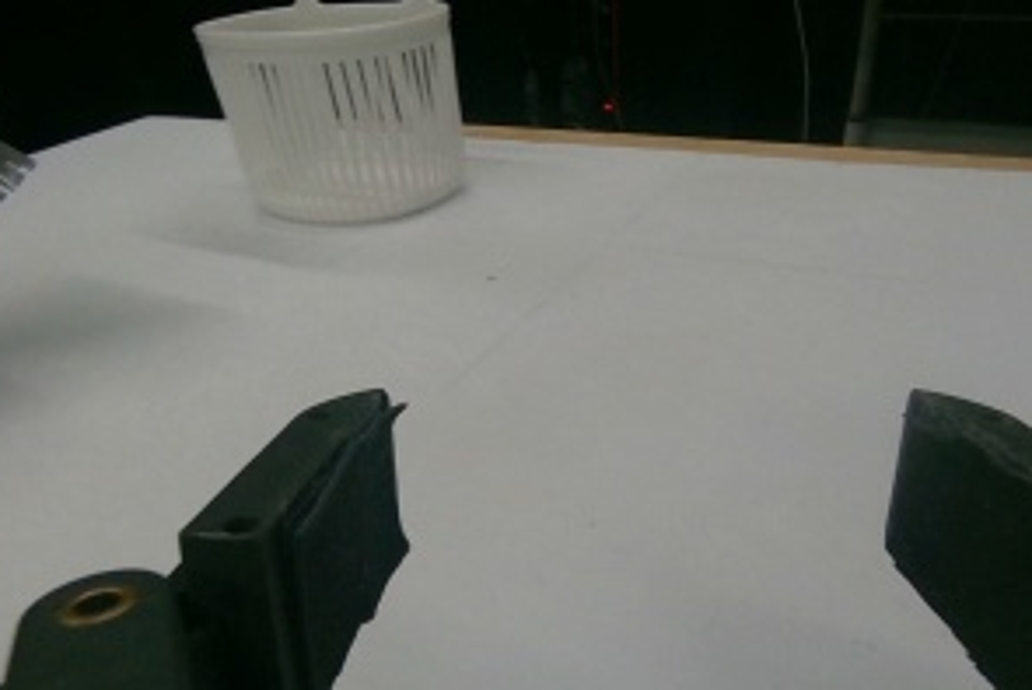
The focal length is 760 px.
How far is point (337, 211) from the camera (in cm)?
39.6
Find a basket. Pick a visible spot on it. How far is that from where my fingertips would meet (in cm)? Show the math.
Where the fingertips would meet: pixel (643, 464), depth ≈ 11.2 cm
Basket: pixel (334, 110), depth ≈ 36.5 cm
Ahead = object depth - fingertip depth = 36.5 - 11.2 = 25.3 cm
Right of the fingertips ≈ -12.9 cm
Down from the fingertips ≈ -15.6 cm
Total distance = √(ahead² + right² + down²) = √(25.3² + (-12.9)² + (-15.6)²) = 32.4 cm
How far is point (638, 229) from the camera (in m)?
0.37
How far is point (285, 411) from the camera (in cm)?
26.0
